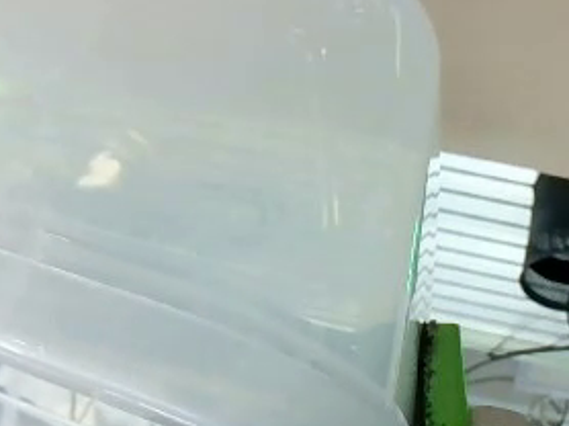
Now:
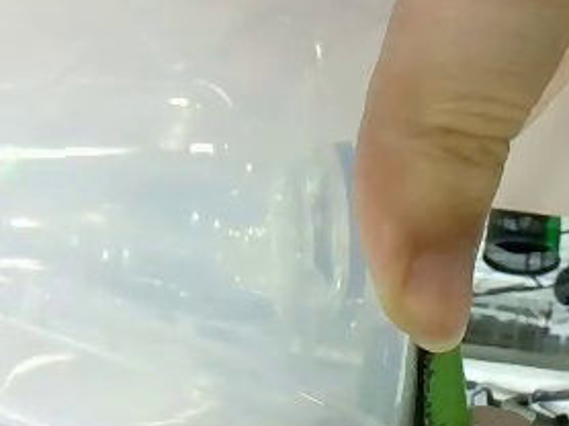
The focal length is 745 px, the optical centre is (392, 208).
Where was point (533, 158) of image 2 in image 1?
out of view
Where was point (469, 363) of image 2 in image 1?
out of view
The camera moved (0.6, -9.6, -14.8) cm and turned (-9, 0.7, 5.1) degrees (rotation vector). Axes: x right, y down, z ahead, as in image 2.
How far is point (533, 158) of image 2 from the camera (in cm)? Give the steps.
Match in image 1: out of view, so can't triangulate
Depth by eye ~ 50.0 cm
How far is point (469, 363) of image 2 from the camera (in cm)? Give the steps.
Match in image 1: out of view, so can't triangulate
Depth by eye ~ 108.3 cm
